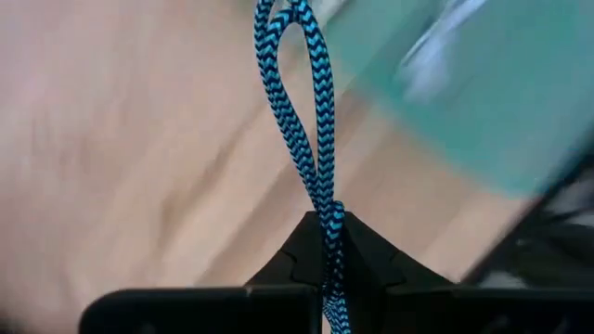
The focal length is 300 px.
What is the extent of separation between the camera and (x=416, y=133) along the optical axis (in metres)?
0.202

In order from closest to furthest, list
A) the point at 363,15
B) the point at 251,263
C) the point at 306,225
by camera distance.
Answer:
the point at 306,225 → the point at 363,15 → the point at 251,263

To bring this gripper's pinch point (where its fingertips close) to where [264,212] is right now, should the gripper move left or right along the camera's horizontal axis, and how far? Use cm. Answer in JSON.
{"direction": "left", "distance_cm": 3.6}

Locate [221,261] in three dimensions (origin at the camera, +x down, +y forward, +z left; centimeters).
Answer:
(6.8, 22.4, 5.8)

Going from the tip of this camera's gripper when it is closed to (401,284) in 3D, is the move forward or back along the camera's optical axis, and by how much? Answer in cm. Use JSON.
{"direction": "back", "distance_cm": 5.1}

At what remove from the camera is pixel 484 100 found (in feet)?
0.649

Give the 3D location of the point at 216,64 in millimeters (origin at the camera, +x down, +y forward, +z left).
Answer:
(-69, 196, 54)

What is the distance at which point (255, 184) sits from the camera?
211 millimetres

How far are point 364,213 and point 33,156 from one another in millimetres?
238

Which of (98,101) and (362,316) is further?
(98,101)

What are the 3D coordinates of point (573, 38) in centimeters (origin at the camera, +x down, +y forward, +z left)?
(-8.4, 19.0, -17.4)

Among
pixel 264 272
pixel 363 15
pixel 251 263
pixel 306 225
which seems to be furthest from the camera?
pixel 251 263

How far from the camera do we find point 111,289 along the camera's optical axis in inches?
9.09

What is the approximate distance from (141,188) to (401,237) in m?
0.190

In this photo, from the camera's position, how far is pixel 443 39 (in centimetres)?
19.0

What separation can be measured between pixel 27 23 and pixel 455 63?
277mm

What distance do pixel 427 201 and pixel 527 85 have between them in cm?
10.0

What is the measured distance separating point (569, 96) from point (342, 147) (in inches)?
6.05

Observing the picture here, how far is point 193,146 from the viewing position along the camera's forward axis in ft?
0.678

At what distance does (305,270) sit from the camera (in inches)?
2.56

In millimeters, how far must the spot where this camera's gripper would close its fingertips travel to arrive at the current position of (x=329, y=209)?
15

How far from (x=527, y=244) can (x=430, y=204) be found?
0.262 ft

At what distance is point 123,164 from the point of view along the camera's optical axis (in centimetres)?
21.0

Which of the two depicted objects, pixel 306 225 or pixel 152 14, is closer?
pixel 306 225

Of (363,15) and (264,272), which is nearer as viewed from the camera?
(264,272)

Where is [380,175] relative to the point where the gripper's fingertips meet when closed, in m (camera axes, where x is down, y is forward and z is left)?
(-0.015, 0.099, -0.046)

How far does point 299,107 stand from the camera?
19.9 cm
